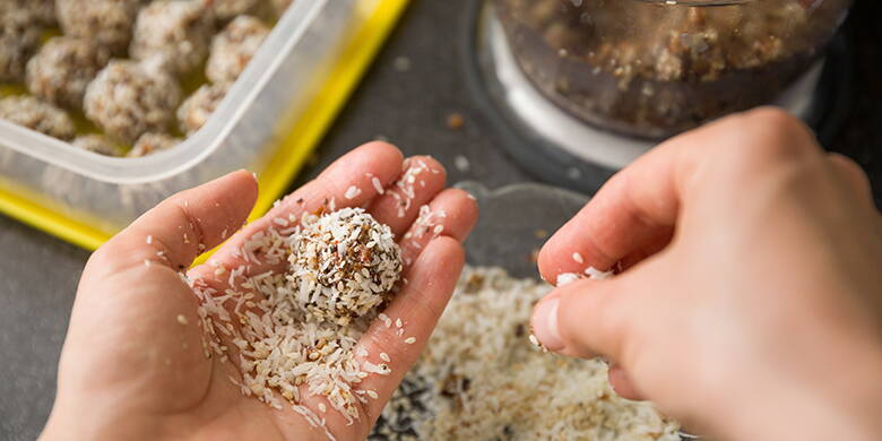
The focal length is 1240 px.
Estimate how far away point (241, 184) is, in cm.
33.0
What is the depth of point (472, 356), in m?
0.374
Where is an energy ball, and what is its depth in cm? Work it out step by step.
Location: (343, 265)
Edges: (303, 309), (381, 224)
Apparent span = √((381 − 303)² + (309 − 224)²) = 115 px
Actual span ≈ 3.1 cm
Distance = focal length × actual span ÷ apparent span = 1240 × 3.1 ÷ 115 = 33.4 cm
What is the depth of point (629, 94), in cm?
38.4
